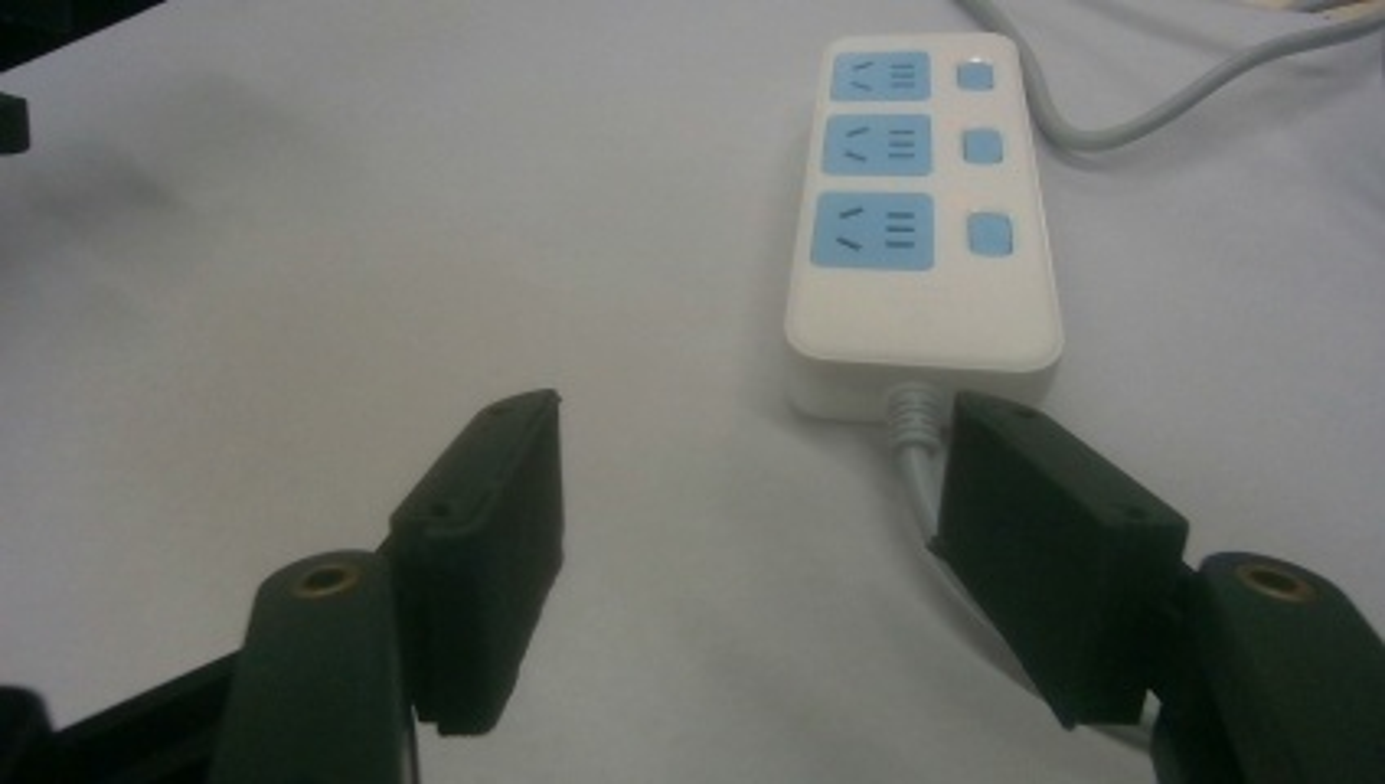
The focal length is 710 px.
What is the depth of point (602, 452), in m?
0.208
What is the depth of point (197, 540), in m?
0.206
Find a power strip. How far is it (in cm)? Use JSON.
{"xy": [919, 220], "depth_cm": 20.8}
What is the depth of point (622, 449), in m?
0.208
